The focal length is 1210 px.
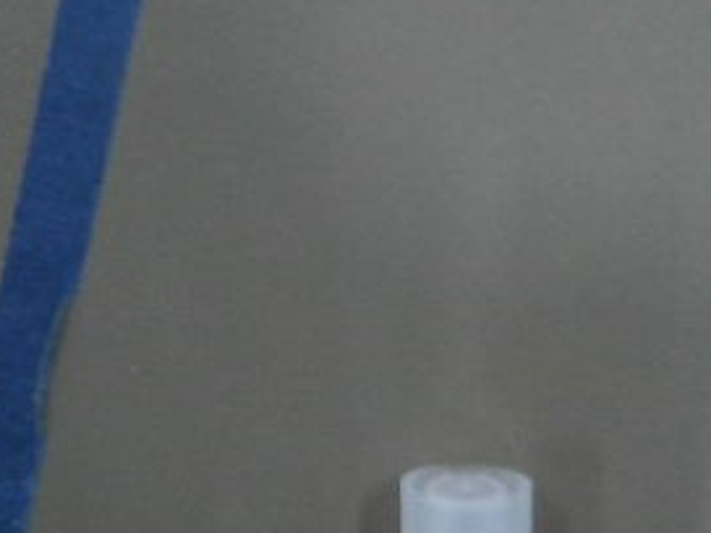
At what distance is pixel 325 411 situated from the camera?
157 mm

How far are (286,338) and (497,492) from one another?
32mm

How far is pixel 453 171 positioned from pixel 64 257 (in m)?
0.05

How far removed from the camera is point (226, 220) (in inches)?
6.07

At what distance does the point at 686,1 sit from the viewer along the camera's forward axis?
0.15m

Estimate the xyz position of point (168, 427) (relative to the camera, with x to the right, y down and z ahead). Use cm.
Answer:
(-2.4, 2.0, 15.9)

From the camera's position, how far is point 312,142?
0.499 ft

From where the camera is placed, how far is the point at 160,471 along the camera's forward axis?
0.16m

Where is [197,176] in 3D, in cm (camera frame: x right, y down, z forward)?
(-2.0, -1.1, 15.4)

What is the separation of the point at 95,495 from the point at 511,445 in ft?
0.18

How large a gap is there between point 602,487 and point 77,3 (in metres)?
0.09

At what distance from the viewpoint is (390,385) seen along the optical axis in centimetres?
15.6

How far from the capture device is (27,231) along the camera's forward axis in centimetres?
15.6

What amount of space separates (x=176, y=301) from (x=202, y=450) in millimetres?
20

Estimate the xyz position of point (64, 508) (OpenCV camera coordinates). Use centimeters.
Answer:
(-3.8, 3.1, 16.1)

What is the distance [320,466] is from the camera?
15.8cm

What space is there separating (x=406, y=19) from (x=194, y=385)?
0.05 m

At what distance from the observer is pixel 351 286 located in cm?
15.4
